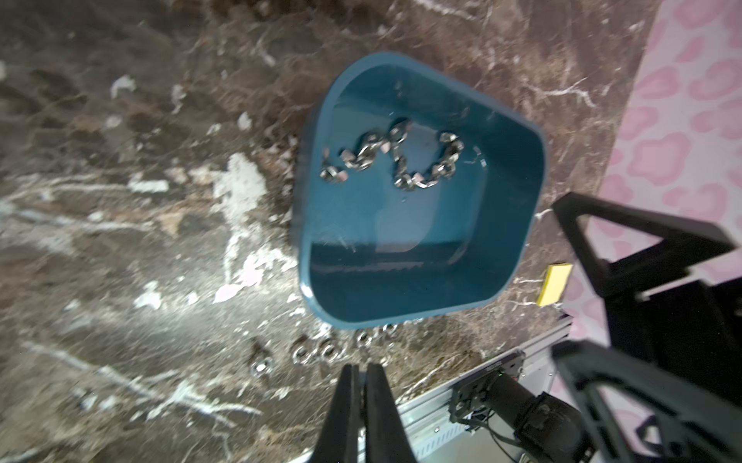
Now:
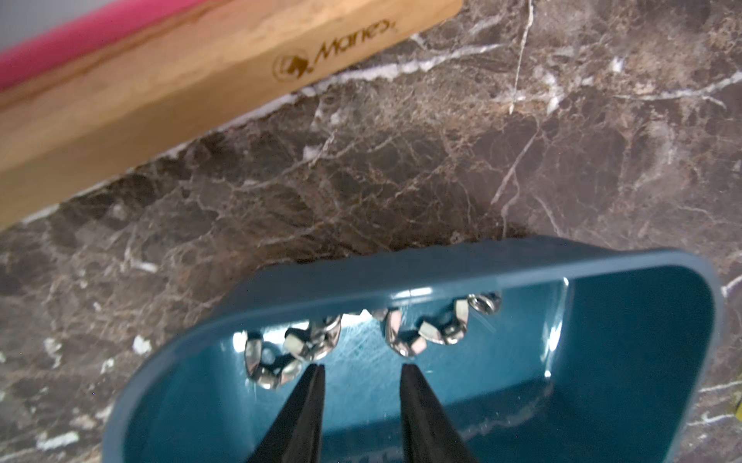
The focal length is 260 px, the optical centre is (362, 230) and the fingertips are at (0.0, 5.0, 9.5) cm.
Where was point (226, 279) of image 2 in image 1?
[315, 95]
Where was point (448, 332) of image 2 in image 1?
[427, 178]
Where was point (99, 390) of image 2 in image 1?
[200, 148]
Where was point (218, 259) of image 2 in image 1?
[314, 76]
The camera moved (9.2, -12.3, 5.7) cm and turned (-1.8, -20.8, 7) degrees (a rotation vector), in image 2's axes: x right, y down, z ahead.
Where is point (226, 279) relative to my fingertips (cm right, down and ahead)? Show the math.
Match in image 1: (315, 95)
Lens distortion: small
Without the rotation = (315, 95) rotated by (1.8, 20.8, -7) degrees = (393, 87)
Disparity in y = 87 − 279 = -192 px
Pixels from centre = 87 − 230 = -143 px
Depth = (focal length × move down − pixels from centre × move ahead) ÷ disparity = (260 × (-12.3) − (-143) × 5.7) ÷ (-192) = (-3198 − (-815.1)) ÷ (-192) = -2382.9 ÷ (-192) = 12.4 cm
Right of the camera = (x − centre x) × depth ÷ focal length = (226 − 362) × 12.4 ÷ 260 = -6.5 cm
Down from the camera = (y − centre y) × depth ÷ focal length = (279 − 230) × 12.4 ÷ 260 = 2.3 cm
From the fingertips = (right, down, depth) − fingertips = (-6.5, 2.3, 12.4) − (0.0, 5.0, 9.5) = (-6.5, -2.7, 2.9) cm
Between the fingers? no
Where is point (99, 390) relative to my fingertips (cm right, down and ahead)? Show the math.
Match in image 1: (200, 148)
Lens distortion: small
Without the rotation = (200, 148) rotated by (1.8, 20.8, -7) degrees = (302, 164)
Disparity in y = 164 − 390 = -226 px
Pixels from centre = 164 − 230 = -66 px
Depth = (focal length × move down − pixels from centre × move ahead) ÷ disparity = (260 × (-12.3) − (-66) × 5.7) ÷ (-226) = (-3198 − (-376.2)) ÷ (-226) = -2821.8 ÷ (-226) = 12.5 cm
Right of the camera ≈ -12.7 cm
Down from the camera ≈ 7.2 cm
From the fingertips = (right, down, depth) − fingertips = (-12.7, 7.2, 12.5) − (0.0, 5.0, 9.5) = (-12.7, 2.2, 3.0) cm
Between the fingers? no
